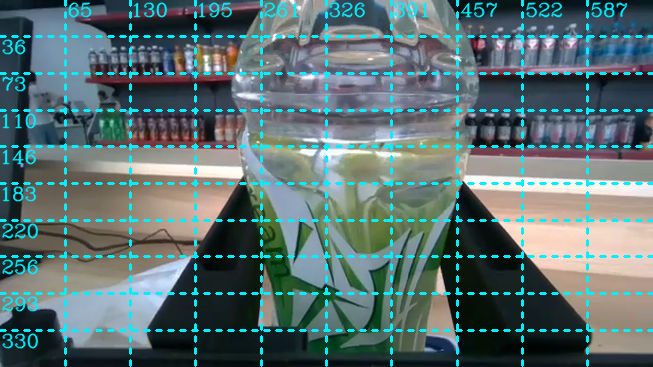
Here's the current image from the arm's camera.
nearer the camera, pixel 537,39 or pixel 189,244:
Pixel 189,244.
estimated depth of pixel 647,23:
1.68 meters.
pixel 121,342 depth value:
0.34 meters.
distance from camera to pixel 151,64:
1.99 meters.
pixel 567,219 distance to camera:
0.47 meters.
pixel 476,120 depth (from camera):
1.92 meters.
